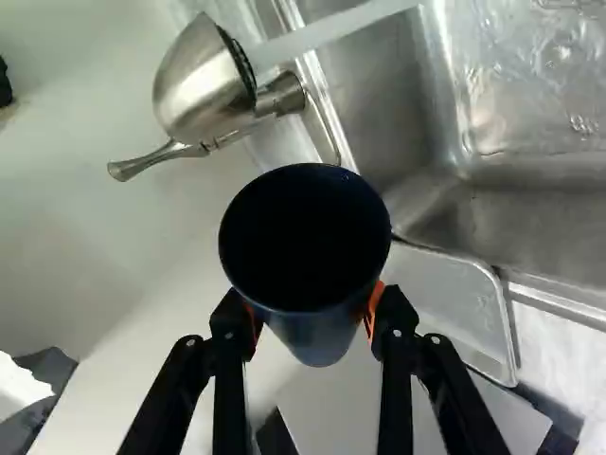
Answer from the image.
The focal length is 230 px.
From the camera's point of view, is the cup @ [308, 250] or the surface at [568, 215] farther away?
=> the surface at [568, 215]
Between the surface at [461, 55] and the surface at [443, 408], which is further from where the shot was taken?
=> the surface at [461, 55]
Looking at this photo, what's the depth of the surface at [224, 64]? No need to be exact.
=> 10 cm
